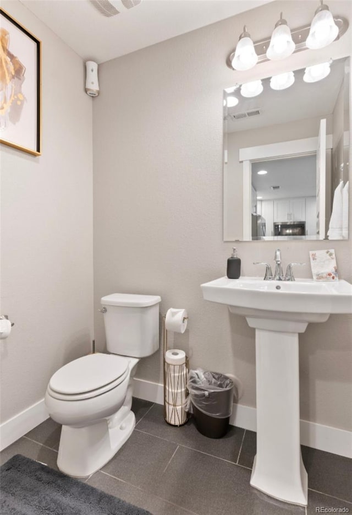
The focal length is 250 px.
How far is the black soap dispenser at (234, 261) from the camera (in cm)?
145.1
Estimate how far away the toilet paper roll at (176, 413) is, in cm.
153.0
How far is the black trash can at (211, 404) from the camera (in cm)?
141.4
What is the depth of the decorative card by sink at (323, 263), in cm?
132.7
